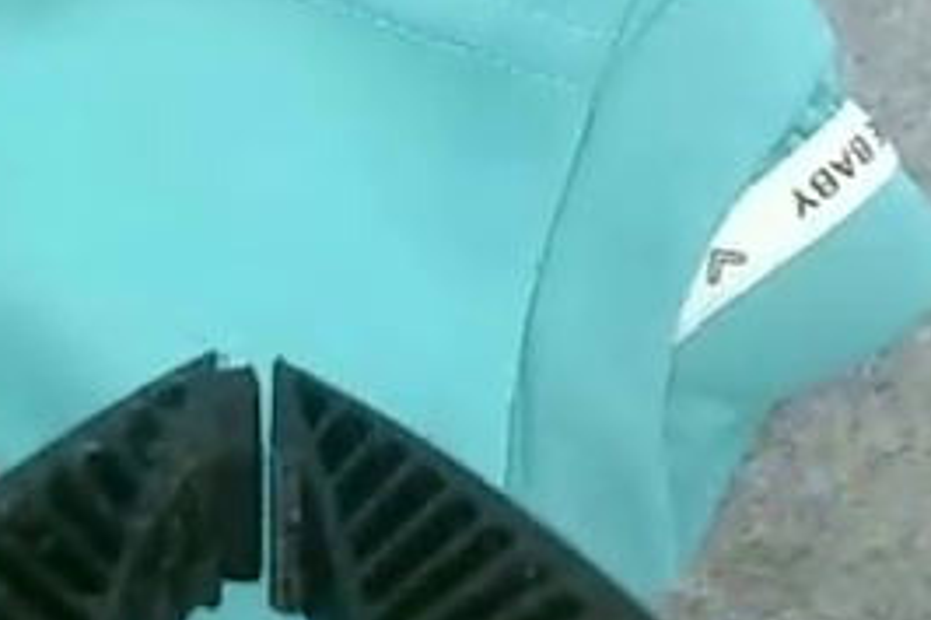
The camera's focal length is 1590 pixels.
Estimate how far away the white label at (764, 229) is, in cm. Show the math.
Actual size ≈ 3.0 cm
Opposite edges: (688, 295), (877, 133)
Size in pixels = √((877 − 688)² + (295 − 133)²) = 249 px
Depth = focal length × actual size ÷ size in pixels = 1590 × 3.0 ÷ 249 = 19.2 cm
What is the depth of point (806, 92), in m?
0.19
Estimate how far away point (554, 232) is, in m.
0.20
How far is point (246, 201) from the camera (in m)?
0.19
